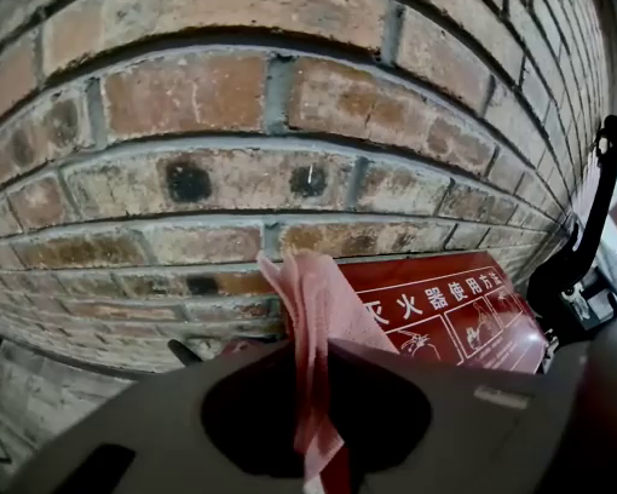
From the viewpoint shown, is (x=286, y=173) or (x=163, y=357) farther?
(x=163, y=357)

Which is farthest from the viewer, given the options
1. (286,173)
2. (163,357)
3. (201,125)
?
(163,357)

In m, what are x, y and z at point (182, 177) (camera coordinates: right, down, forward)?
(-0.087, -0.049, 0.107)

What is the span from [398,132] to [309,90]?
0.07 meters

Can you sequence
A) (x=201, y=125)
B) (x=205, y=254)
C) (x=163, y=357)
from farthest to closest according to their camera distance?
(x=163, y=357) → (x=205, y=254) → (x=201, y=125)

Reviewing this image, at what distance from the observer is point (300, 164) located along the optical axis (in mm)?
124

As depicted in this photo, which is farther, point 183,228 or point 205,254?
point 205,254

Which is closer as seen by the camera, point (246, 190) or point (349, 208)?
point (246, 190)

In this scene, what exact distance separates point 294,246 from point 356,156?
95 mm

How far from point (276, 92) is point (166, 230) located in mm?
133

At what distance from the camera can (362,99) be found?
10.1 cm

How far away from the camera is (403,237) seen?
0.667 ft

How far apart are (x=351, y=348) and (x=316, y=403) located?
44 millimetres

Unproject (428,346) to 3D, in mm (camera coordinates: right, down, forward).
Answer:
(98, 80, 122)

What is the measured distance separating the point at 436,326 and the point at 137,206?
26.7 centimetres

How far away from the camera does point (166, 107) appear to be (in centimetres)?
7.7

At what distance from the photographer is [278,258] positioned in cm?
17.9

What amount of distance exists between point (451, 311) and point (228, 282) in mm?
233

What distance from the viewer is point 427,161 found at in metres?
0.14

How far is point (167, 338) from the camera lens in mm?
247

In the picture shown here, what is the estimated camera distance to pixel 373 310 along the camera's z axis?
13.9cm

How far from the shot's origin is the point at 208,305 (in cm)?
20.7

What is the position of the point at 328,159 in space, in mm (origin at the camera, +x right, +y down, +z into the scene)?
(15, -64, 126)
